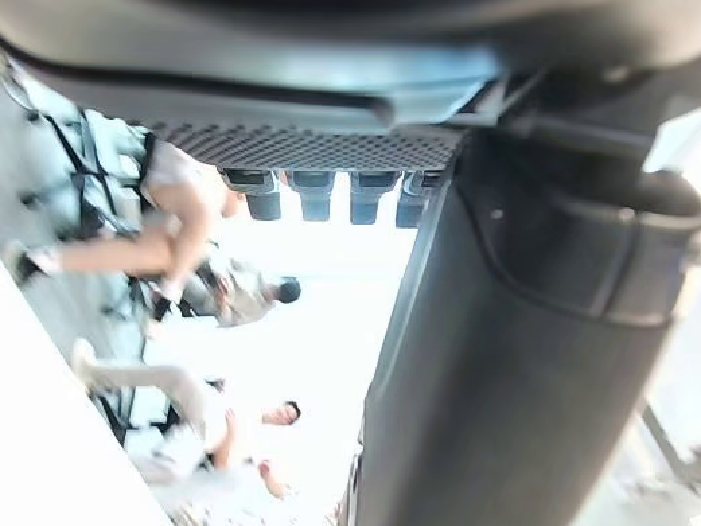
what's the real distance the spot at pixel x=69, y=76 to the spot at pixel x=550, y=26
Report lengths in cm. 5.1 centimetres.
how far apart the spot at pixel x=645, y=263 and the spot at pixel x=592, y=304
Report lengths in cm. 0.7 centimetres.
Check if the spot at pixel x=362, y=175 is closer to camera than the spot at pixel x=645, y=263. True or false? False.
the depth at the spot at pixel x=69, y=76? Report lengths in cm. 4.6 centimetres.
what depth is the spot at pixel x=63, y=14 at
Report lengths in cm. 3.9 centimetres.
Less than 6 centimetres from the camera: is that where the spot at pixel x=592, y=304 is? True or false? True.
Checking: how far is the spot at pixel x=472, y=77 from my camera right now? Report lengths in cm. 4.6 centimetres.
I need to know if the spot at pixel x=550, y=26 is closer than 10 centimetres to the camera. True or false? True.
